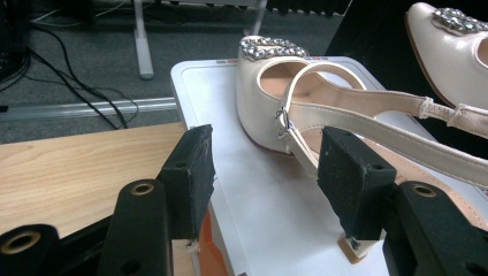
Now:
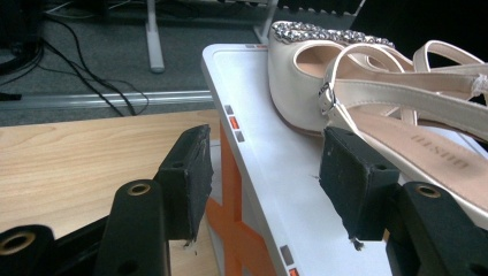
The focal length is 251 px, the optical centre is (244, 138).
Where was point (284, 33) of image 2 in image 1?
[250, 51]
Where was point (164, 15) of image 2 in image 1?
[152, 21]
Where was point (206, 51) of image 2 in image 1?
[175, 69]
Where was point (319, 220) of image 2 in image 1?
[281, 243]
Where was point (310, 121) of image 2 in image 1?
[272, 141]
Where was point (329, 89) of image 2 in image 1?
[283, 113]
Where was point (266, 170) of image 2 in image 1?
[229, 193]
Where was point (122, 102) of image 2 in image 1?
[111, 111]
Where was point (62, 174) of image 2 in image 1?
[38, 194]
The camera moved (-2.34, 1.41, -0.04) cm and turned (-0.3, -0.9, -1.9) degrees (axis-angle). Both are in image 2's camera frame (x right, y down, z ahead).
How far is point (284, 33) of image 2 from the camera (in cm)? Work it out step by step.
Same point in image 1: (250, 51)
Lens distortion: small
With the camera's turn undone = (250, 51) rotated by (0.3, 0.9, 1.9) degrees = (257, 50)
Disparity in x = 257 - 284 = -27 px
Pixels from centre = 257 - 244 = 13 px
Depth = (focal length * move right - pixels from centre * move ahead) / disparity = (251 * (-2.34) - 13 * (-0.04)) / (-27) = (-587.34 - (-0.52)) / (-27) = -586.82 / (-27) = 21.7 cm
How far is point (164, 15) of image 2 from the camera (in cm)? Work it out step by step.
Same point in image 1: (152, 21)
Lens distortion: small
With the camera's turn undone = (152, 21) rotated by (0.3, 0.9, 1.9) degrees = (160, 17)
Disparity in x = 160 - 164 = -4 px, too small to triangulate
Depth by eye ~ 173.2 cm
